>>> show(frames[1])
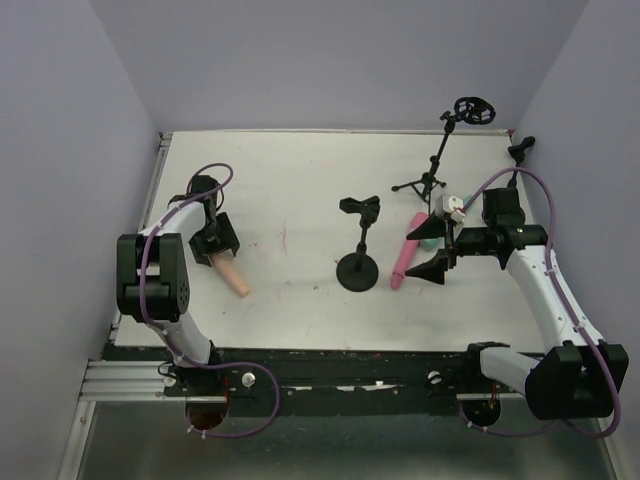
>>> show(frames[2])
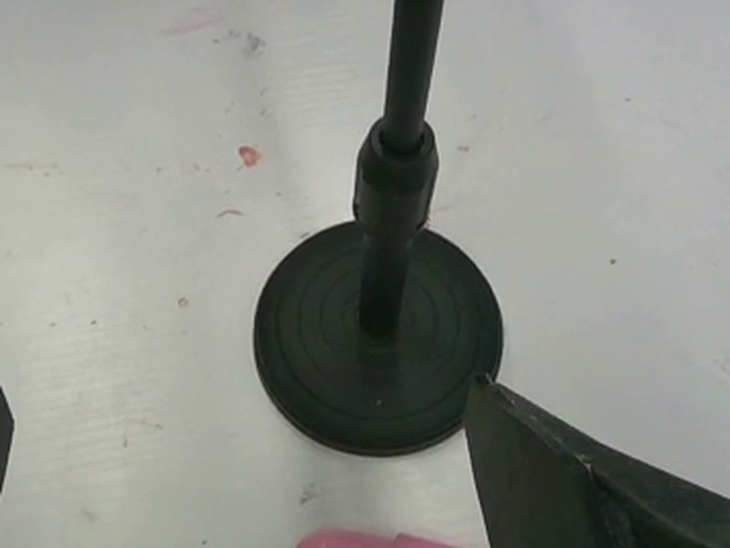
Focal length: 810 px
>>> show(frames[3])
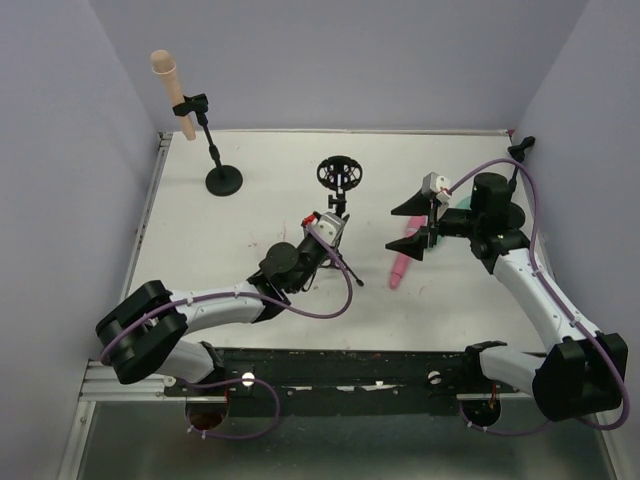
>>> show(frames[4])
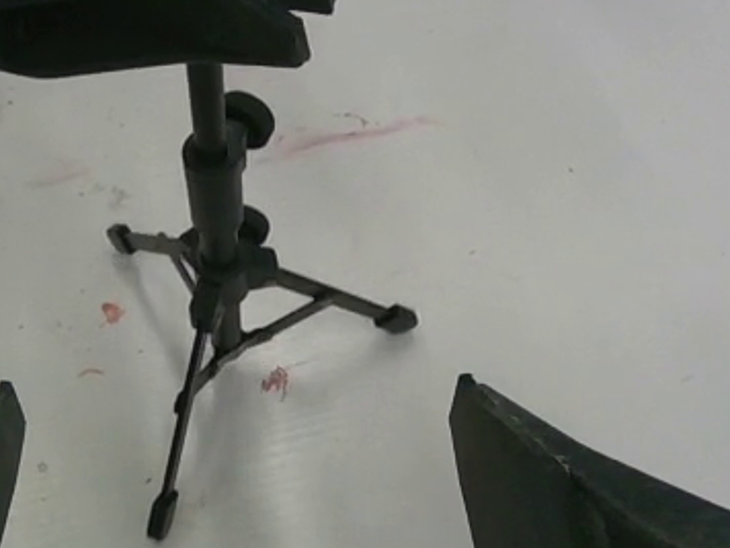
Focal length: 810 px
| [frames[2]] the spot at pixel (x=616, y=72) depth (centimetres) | 43.8 |
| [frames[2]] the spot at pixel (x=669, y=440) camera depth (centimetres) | 35.2 |
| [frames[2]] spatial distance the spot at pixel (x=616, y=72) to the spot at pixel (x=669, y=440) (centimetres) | 19.4 |
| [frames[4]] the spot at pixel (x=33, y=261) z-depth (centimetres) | 41.3 |
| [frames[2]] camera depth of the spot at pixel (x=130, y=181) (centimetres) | 40.1 |
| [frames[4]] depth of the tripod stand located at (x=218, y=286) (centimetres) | 26.7 |
